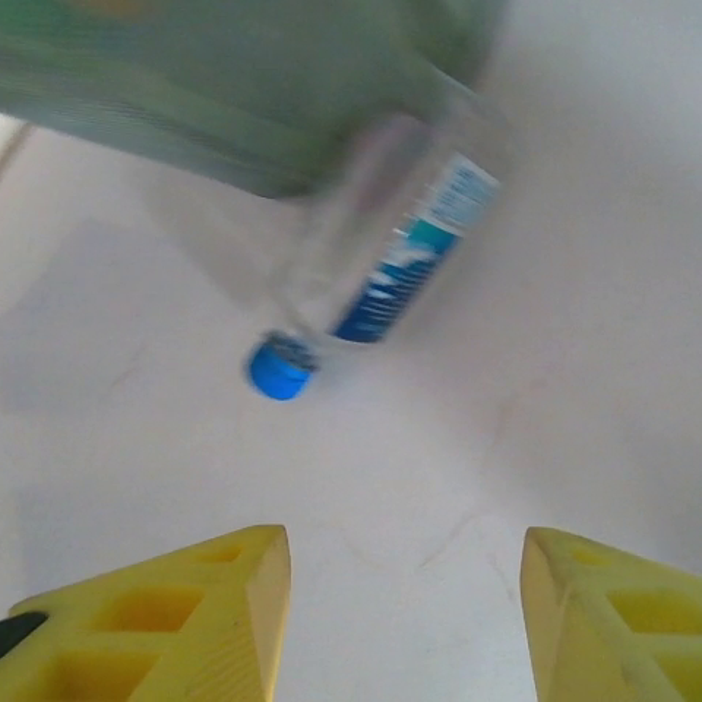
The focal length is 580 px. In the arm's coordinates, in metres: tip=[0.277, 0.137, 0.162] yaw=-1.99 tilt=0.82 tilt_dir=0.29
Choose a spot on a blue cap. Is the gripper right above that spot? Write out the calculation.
Blue cap: pixel (278, 367)
Spot straight below the gripper: (628, 481)
Error right in the image ≈ -0.146 m
Error up in the image ≈ 0.045 m
Image right, in the arm's axes = (cos(yaw), sin(yaw)) = (cos(-1.99), sin(-1.99)) = (-0.407, -0.913)
Image up, in the arm's axes = (-sin(yaw), cos(yaw)) = (0.913, -0.407)
Move = error right × image right + error up × image up = -0.146 × (-0.407, -0.913) + 0.045 × (0.913, -0.407) = (0.101, 0.115) m
Target = tip + move = (0.277, 0.137) + (0.101, 0.115) = (0.378, 0.252) m
Distance to move = √(0.101² + 0.115²) = 0.153 m
Lined up (within 0.02 m)? 0.153 ≥ 0.02, so no
